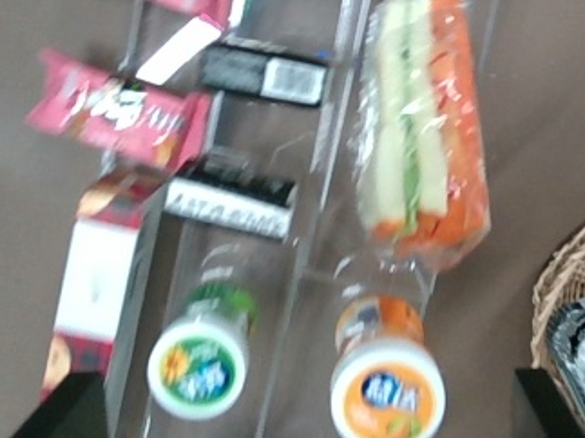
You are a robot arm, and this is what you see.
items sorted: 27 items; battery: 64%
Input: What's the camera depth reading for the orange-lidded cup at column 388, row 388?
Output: 34 centimeters
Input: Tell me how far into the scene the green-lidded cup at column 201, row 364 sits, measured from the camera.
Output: 41 centimeters
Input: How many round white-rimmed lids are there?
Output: two
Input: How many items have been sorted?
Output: 27 items
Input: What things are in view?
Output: wrapped sandwich, two small tubs, pink snack packets, dark packs, long box, clear stand, wicker basket
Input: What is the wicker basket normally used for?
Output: holding items
